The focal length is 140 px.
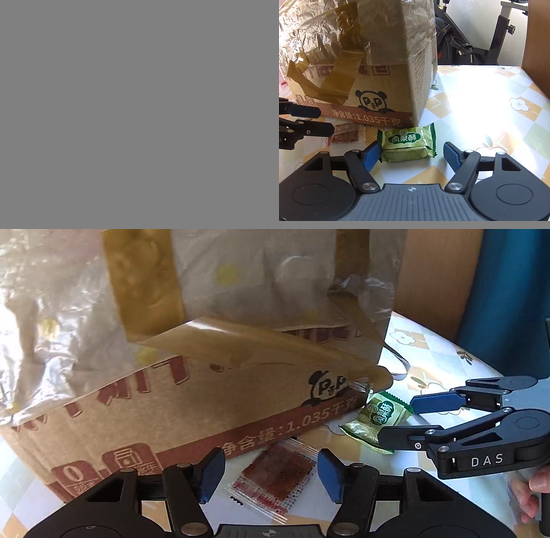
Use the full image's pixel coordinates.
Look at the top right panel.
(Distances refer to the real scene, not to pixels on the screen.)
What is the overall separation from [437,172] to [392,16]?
6.32 inches

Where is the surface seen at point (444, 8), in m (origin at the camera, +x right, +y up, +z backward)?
(0.220, 0.744, -0.861)

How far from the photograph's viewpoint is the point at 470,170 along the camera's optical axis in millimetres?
70

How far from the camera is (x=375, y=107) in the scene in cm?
18.5

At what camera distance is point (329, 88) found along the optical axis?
113 mm

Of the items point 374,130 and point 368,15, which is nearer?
point 368,15

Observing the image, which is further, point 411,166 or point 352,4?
point 411,166

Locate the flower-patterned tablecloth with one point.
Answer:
[500,100]

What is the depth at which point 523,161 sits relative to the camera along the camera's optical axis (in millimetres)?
133

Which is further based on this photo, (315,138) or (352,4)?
(315,138)

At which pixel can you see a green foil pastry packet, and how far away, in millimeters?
(408, 144), 145 millimeters

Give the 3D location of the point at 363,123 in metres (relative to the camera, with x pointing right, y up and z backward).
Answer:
(-0.082, -0.021, -0.221)

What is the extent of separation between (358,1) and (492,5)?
3.620 ft

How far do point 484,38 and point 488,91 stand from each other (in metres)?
0.994

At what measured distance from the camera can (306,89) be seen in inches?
4.34

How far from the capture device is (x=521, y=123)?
18.0cm

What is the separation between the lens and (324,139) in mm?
202

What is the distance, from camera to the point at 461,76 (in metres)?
0.316

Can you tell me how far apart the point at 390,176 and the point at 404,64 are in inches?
4.73
